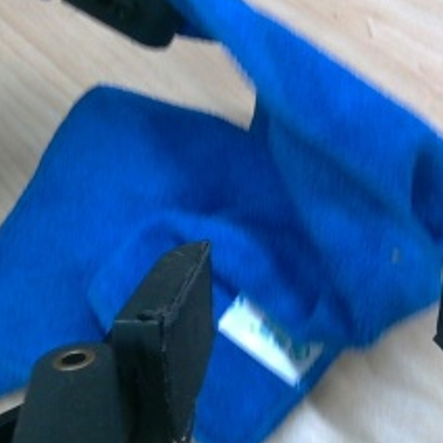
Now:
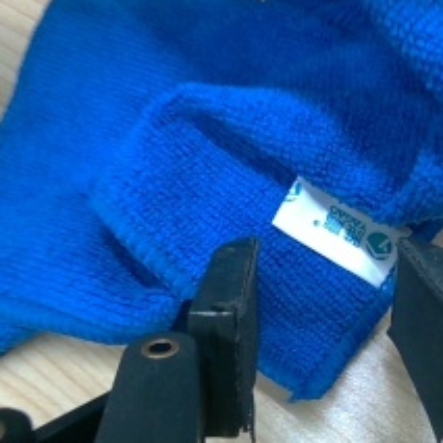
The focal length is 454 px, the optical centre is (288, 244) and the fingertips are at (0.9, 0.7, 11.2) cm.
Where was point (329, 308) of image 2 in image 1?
[253, 397]
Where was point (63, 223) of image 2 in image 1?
[63, 300]
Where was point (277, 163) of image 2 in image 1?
[227, 279]
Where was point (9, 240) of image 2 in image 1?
[19, 307]
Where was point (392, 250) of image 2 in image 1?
[308, 359]
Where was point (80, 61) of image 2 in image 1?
[93, 155]
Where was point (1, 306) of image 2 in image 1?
[5, 361]
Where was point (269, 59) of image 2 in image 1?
[238, 190]
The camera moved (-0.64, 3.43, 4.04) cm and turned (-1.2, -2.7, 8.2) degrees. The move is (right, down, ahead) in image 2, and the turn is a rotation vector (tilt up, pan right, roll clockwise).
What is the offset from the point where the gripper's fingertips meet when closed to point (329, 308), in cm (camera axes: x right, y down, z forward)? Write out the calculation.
Same point in image 1: (253, 397)
Lens distortion: small
With the camera's turn undone = (253, 397) rotated by (1.2, 2.7, -8.2) degrees = (296, 388)
Shift in y = 388 - 308 = 80 px
Pixels from centre = 388 - 244 = 144 px
Depth = (focal length * move down - pixels from centre * move ahead) / shift = (454 * 3.43 - 144 * 4.04) / 80 = (1557.22 - 581.76) / 80 = 975.46 / 80 = 12.2 cm
Right of the camera = (x - centre x) * depth / focal length = (329 - 288) * 12.2 / 454 = 1.1 cm
Down from the camera = (y - centre y) * depth / focal length = (308 - 244) * 12.2 / 454 = 1.7 cm
Offset = (right, down, depth) - fingertips = (1.1, 1.7, 12.2) - (0.9, 0.7, 11.2) = (0.2, 1.0, 1.0) cm
Between the fingers? maybe
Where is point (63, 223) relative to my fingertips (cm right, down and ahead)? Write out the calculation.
Same point in image 1: (63, 300)
Lens distortion: small
With the camera's turn undone = (63, 300) rotated by (1.2, 2.7, -8.2) degrees = (99, 319)
Shift in y = 319 - 223 = 96 px
Pixels from centre = 319 - 244 = 75 px
Depth = (focal length * move down - pixels from centre * move ahead) / shift = (454 * 3.43 - 75 * 4.04) / 96 = (1557.22 - 303) / 96 = 1254.22 / 96 = 13.1 cm
Right of the camera = (x - centre x) * depth / focal length = (63 - 288) * 13.1 / 454 = -6.5 cm
Down from the camera = (y - centre y) * depth / focal length = (223 - 244) * 13.1 / 454 = -0.6 cm
Offset = (right, down, depth) - fingertips = (-6.5, -0.6, 13.1) - (0.9, 0.7, 11.2) = (-7.4, -1.3, 1.9) cm
Between the fingers? no
